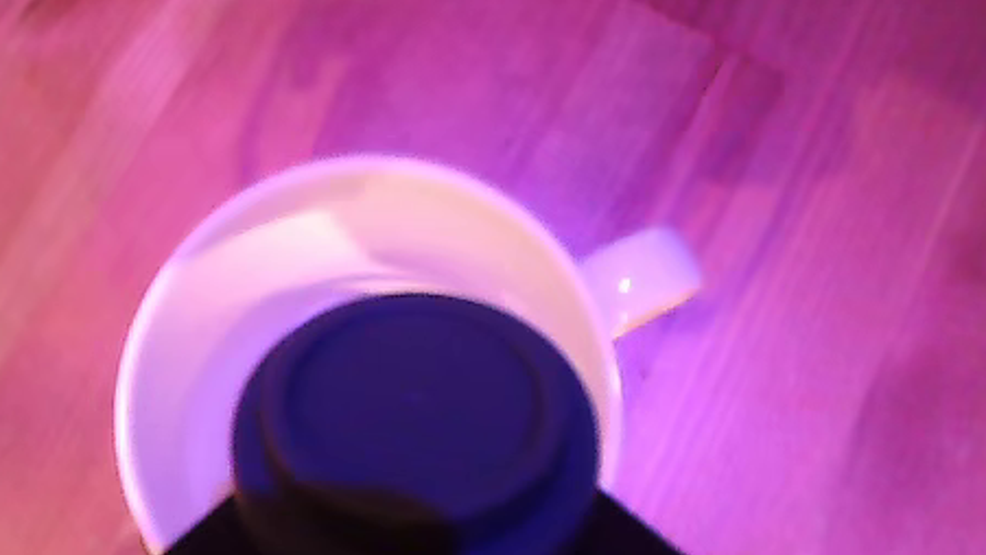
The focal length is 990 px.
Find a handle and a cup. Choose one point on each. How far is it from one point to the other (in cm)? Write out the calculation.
Handle: pixel (643, 274), depth ≈ 17.5 cm
Cup: pixel (337, 230), depth ≈ 17.4 cm
Difference in the image plane ≈ 5.4 cm
Depth difference = 17.5 - 17.4 = 0.1 cm
Straight-line distance = sqrt(difference in the image plane^2 + depth difference^2) = sqrt(5.4^2 + 0.1^2) = 5.4 cm
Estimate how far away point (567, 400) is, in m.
0.085
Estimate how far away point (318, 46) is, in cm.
25.4
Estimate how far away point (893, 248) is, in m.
0.239
